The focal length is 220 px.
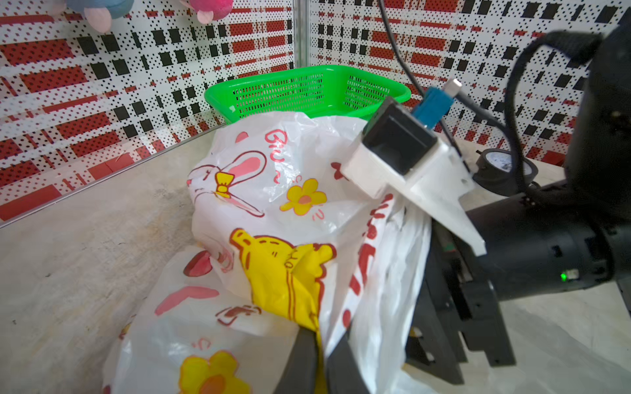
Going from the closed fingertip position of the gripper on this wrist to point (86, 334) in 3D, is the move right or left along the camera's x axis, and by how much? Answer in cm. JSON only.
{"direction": "left", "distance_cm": 22.1}

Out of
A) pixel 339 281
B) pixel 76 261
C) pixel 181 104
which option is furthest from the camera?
pixel 181 104

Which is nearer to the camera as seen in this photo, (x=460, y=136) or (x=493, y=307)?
(x=493, y=307)

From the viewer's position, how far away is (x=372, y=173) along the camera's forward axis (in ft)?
0.410

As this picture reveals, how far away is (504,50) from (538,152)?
240 millimetres

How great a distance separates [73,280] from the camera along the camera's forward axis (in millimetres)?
248

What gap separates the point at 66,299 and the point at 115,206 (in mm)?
138

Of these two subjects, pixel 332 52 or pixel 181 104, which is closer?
pixel 181 104

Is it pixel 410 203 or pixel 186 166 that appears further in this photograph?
pixel 186 166

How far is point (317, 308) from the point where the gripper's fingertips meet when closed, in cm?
1.6

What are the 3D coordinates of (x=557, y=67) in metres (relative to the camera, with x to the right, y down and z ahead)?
(0.482, -0.240, 0.445)

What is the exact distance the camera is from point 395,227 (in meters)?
0.118

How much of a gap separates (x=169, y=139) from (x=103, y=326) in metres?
0.384

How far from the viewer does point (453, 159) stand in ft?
0.417

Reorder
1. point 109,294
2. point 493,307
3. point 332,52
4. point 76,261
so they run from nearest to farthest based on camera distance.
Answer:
1. point 493,307
2. point 109,294
3. point 76,261
4. point 332,52

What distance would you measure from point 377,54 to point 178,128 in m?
0.539

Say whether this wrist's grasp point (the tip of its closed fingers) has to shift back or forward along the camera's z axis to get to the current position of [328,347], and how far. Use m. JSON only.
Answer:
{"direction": "back", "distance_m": 0.025}

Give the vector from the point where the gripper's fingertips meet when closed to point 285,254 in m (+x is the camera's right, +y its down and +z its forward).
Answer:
(-0.017, -0.021, 0.020)

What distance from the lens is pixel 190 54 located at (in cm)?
47.0

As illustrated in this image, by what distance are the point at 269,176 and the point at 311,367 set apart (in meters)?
0.143

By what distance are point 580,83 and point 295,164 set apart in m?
0.620

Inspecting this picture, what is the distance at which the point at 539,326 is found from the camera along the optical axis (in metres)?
0.233

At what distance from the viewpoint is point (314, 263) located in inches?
4.09

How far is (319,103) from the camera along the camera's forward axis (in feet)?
1.994

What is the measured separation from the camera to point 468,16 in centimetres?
47.6

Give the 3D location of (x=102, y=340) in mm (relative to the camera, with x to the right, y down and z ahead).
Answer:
(-203, 129, 208)

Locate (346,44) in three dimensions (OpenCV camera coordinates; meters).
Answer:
(0.080, -0.406, 0.638)
